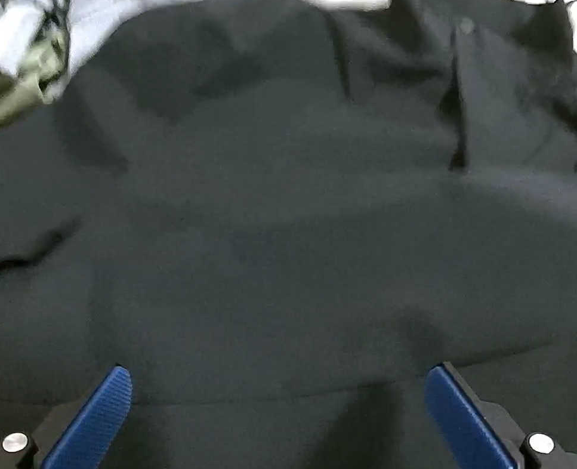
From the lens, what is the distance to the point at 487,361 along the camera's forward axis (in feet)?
0.460

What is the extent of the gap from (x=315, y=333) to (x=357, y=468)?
0.193 ft

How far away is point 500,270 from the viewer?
15.7 centimetres

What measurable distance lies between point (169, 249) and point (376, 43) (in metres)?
0.216

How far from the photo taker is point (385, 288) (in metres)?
0.151

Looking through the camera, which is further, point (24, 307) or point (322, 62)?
point (322, 62)

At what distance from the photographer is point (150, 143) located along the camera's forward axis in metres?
0.230

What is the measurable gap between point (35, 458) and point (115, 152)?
207 mm

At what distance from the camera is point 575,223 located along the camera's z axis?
0.560 feet

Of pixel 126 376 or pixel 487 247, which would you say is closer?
pixel 126 376

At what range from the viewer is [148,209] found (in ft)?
0.649

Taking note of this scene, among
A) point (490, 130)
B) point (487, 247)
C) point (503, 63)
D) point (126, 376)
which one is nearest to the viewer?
point (126, 376)

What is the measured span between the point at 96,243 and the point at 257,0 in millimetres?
208

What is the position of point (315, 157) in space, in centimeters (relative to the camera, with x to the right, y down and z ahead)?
(1.6, -4.5, 21.1)

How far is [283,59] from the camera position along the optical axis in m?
0.255

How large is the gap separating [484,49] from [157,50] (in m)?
0.295

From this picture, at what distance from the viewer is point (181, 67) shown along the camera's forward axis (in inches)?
9.59

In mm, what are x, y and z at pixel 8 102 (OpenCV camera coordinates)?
(-283, -143, 276)

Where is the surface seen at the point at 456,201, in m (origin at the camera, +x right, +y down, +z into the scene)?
(0.087, -0.018, 0.177)

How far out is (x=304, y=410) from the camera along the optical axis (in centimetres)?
13.2

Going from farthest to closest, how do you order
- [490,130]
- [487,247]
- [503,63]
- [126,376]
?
[503,63] > [490,130] > [487,247] > [126,376]

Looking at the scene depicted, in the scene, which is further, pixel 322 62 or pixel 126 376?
pixel 322 62

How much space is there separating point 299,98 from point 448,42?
16.0cm
